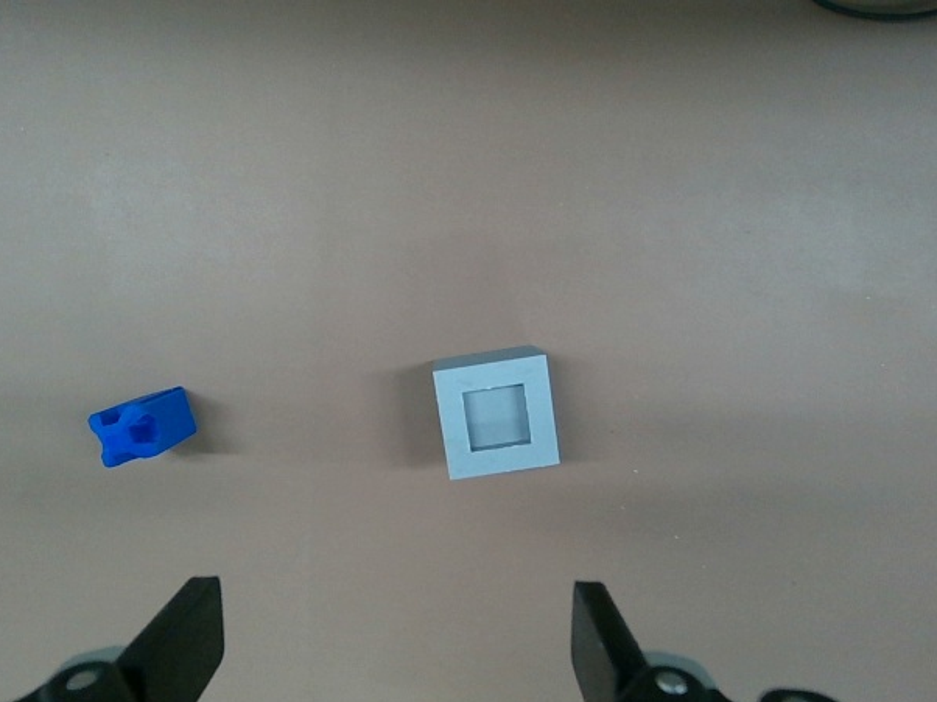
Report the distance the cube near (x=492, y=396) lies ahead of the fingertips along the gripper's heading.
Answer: Still 13 in.
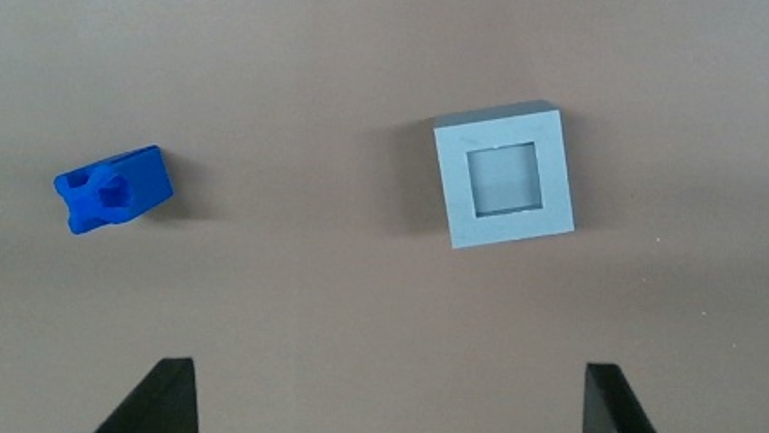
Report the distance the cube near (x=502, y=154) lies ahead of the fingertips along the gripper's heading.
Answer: Still 13 in.
